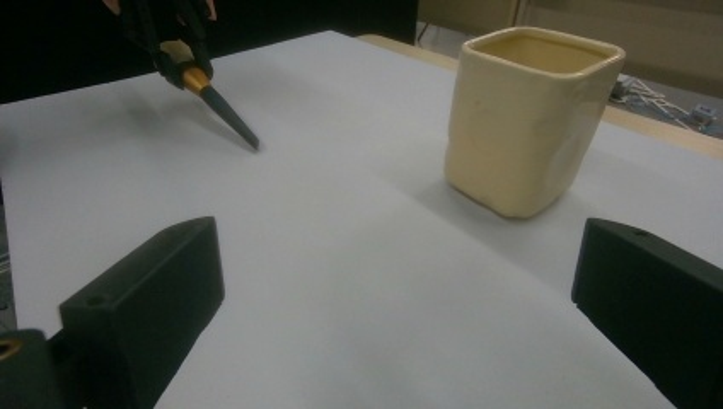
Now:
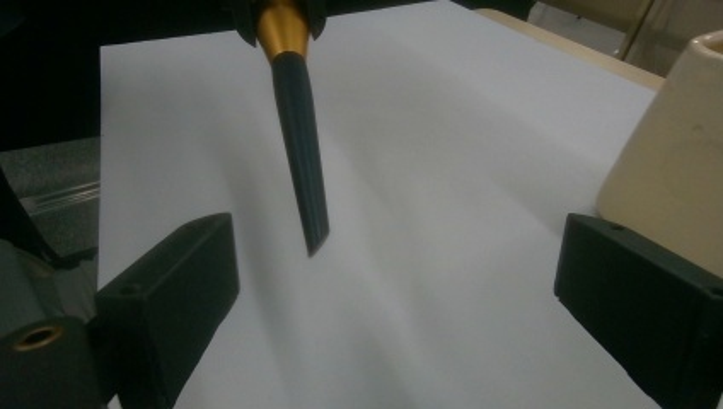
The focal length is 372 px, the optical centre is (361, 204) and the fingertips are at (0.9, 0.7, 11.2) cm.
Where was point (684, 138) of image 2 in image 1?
[473, 111]
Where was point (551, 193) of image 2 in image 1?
[414, 172]
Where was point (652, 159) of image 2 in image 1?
[463, 130]
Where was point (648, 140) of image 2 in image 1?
[457, 117]
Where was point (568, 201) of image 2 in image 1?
[427, 176]
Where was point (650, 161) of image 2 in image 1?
[462, 132]
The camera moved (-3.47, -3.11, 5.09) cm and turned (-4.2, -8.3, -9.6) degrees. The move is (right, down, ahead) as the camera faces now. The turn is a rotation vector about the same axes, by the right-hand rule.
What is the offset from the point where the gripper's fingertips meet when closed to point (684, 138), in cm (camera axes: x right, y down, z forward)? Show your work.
Same point in image 1: (473, 111)
Lens distortion: small
Corrected for the turn = (473, 111) rotated by (4.2, 8.3, 9.6) degrees = (556, 101)
Shift in x = 556 - 684 = -128 px
Pixels from centre = 556 - 361 = 195 px
Depth = (focal length · move right - pixels from centre · move ahead) / shift = (372 · (-3.47) - 195 · 5.09) / (-128) = (-1290.84 - 992.55) / (-128) = -2283.39 / (-128) = 17.8 cm
Right of the camera ≈ 15.6 cm
Down from the camera ≈ -3.2 cm
Offset = (right, down, depth) - fingertips = (15.6, -3.2, 17.8) - (0.9, 0.7, 11.2) = (14.7, -3.9, 6.6) cm
Between the fingers? no
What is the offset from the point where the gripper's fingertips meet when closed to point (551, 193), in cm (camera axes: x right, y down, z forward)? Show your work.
Same point in image 1: (414, 172)
Lens distortion: small
Corrected for the turn = (414, 172) rotated by (4.2, 8.3, 9.6) degrees = (478, 157)
Shift in x = 478 - 551 = -73 px
Pixels from centre = 478 - 361 = 117 px
Depth = (focal length · move right - pixels from centre · move ahead) / shift = (372 · (-3.47) - 117 · 5.09) / (-73) = (-1290.84 - 595.53) / (-73) = -1886.37 / (-73) = 25.8 cm
Right of the camera = (x - centre x) · depth / focal length = (551 - 361) · 25.8 / 372 = 13.2 cm
Down from the camera = (y - centre y) · depth / focal length = (193 - 204) · 25.8 / 372 = -0.8 cm
Offset = (right, down, depth) - fingertips = (13.2, -0.8, 25.8) - (0.9, 0.7, 11.2) = (12.3, -1.5, 14.6) cm
Between the fingers? no
